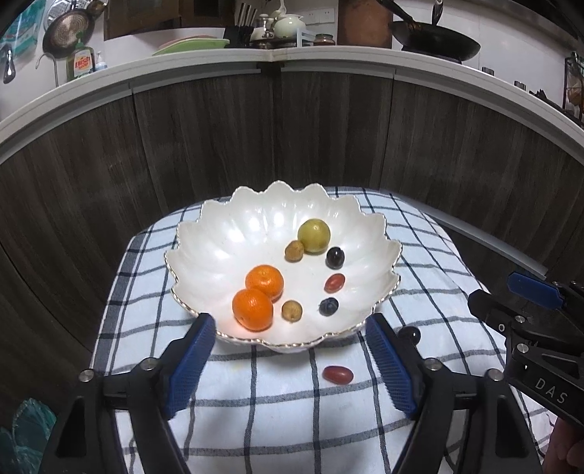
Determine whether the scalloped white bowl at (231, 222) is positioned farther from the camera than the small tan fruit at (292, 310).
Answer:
yes
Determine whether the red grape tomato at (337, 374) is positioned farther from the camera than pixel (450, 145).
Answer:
no
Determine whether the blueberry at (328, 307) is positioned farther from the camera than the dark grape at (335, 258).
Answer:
no
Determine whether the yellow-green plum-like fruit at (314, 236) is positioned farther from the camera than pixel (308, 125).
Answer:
no
